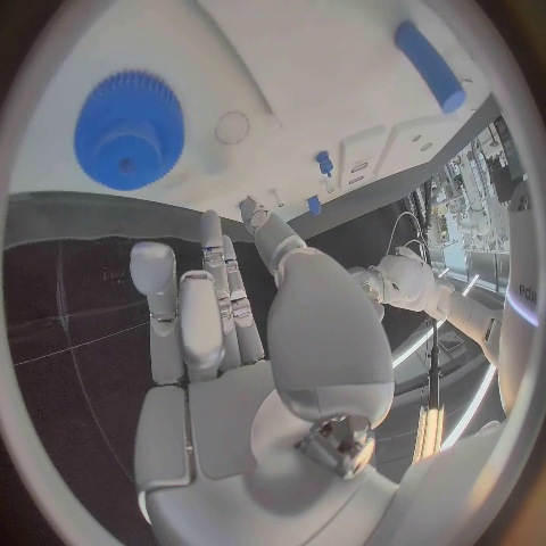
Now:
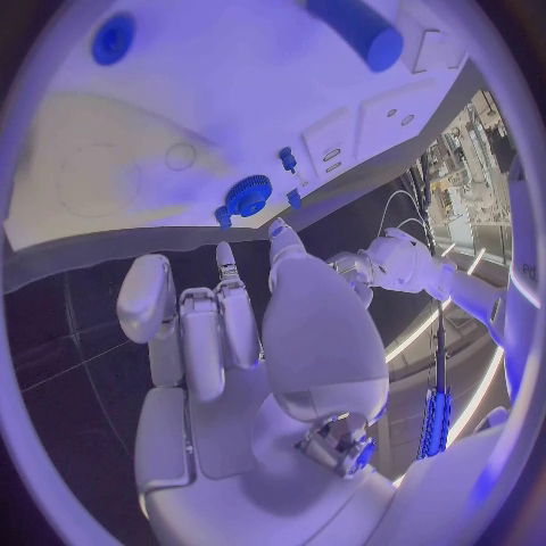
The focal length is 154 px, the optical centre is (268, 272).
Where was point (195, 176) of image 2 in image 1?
[237, 157]
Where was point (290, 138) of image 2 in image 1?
[331, 143]
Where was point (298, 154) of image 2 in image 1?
[334, 160]
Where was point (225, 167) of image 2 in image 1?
[268, 156]
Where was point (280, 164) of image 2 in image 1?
[316, 166]
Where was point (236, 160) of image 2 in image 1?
[280, 151]
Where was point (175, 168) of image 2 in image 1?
[222, 141]
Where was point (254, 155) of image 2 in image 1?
[297, 150]
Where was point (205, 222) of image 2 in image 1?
[227, 212]
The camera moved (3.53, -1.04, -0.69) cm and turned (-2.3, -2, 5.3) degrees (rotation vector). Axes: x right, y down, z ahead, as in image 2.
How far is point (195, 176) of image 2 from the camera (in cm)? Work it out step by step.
In image 1: (237, 157)
Lens distortion: too large to triangulate
Depth by eye ≈ 11.5 cm
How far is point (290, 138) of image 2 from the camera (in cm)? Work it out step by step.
In image 1: (331, 143)
Lens distortion: too large to triangulate
Depth by eye ≈ 12.3 cm
